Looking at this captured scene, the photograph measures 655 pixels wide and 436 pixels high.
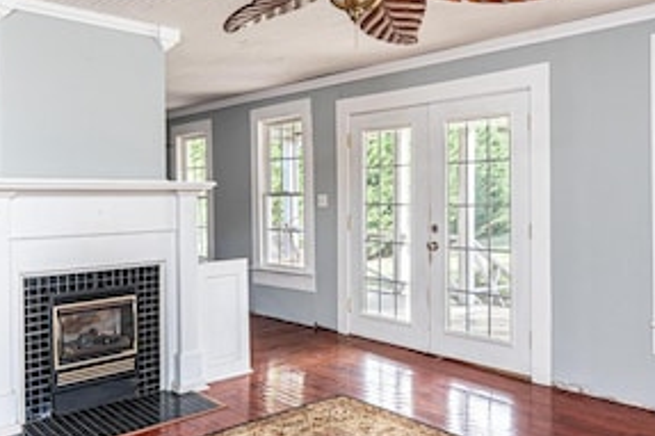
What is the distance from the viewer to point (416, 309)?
5237mm

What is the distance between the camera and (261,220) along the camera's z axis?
22.5 ft

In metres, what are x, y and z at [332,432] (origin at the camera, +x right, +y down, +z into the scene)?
(0.03, 1.16, 3.49)

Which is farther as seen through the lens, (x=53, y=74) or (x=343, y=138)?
(x=343, y=138)

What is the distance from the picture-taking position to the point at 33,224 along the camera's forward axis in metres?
3.69

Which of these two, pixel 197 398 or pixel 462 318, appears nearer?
pixel 197 398

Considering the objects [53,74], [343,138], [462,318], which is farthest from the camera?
[343,138]

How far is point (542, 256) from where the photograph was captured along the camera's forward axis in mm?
4326

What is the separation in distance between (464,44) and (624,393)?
2657mm

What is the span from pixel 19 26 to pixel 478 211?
327 cm

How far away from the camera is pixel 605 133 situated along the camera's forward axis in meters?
3.96

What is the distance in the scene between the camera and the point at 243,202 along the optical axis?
7021mm

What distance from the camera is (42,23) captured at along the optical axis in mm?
3764

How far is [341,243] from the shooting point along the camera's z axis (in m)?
5.90

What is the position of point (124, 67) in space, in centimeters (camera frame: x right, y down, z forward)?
(-130, -98, 410)

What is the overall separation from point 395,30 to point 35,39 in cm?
223

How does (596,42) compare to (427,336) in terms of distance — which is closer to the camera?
(596,42)

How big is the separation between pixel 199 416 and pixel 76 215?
1.40 meters

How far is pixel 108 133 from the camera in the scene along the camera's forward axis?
406 centimetres

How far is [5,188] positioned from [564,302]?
350 centimetres

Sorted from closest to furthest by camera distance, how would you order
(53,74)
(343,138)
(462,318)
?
(53,74) → (462,318) → (343,138)

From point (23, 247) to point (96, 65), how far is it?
3.94ft

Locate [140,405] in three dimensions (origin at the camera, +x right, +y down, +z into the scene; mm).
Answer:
(-1150, 1153, 4024)
